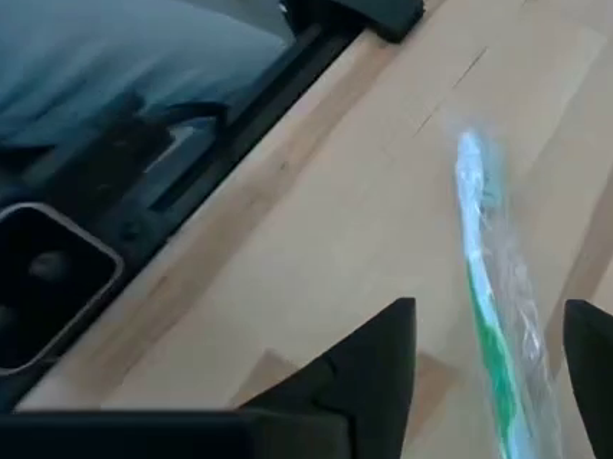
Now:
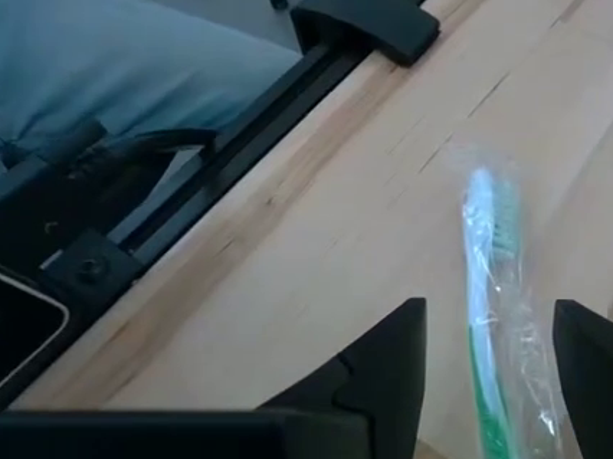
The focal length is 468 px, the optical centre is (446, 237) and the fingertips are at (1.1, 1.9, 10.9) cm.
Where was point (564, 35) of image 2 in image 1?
[535, 12]
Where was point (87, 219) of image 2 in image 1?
[128, 183]
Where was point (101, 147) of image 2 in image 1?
[139, 117]
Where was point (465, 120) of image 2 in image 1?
[450, 90]
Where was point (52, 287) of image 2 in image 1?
[107, 239]
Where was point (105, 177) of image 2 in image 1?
[145, 144]
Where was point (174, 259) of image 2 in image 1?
[203, 218]
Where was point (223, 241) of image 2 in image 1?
[245, 200]
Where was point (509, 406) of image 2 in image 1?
[503, 323]
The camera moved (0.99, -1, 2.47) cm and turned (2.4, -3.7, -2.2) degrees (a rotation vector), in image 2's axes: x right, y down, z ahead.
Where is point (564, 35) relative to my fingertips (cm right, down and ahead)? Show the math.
In image 1: (535, 12)
Lens distortion: small
Without the rotation = (535, 12) rotated by (-2.4, 3.7, 2.2) degrees = (573, 37)
Parallax in x = 573 - 564 = 9 px, too small to triangulate
Depth by eye ~ 19.3 cm
Right of the camera = (x - centre x) * depth / focal length = (564 - 446) * 19.3 / 468 = 4.9 cm
Down from the camera = (y - centre y) * depth / focal length = (35 - 237) * 19.3 / 468 = -8.3 cm
From the fingertips = (right, down, depth) - fingertips = (4.9, -8.3, 19.3) - (1.1, 1.9, 10.9) = (3.8, -10.2, 8.4) cm
Is that point where the fingertips would close? no
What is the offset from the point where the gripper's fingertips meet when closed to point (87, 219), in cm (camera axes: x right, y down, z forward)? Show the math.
In image 1: (128, 183)
Lens distortion: small
Without the rotation = (128, 183) rotated by (-2.4, 3.7, 2.2) degrees = (173, 193)
Parallax in x = 173 - 87 = 86 px
Pixels from centre = 173 - 446 = -273 px
Depth = (focal length * move right - pixels from centre * move ahead) / parallax = (468 * 0.99 - (-273) * 2.47) / 86 = (463.32 - (-674.31)) / 86 = 1137.63 / 86 = 13.2 cm
Right of the camera = (x - centre x) * depth / focal length = (87 - 446) * 13.2 / 468 = -10.1 cm
Down from the camera = (y - centre y) * depth / focal length = (219 - 237) * 13.2 / 468 = -0.5 cm
From the fingertips = (right, down, depth) - fingertips = (-10.1, -0.5, 13.2) - (1.1, 1.9, 10.9) = (-11.2, -2.4, 2.3) cm
Is that point where the fingertips would close? no
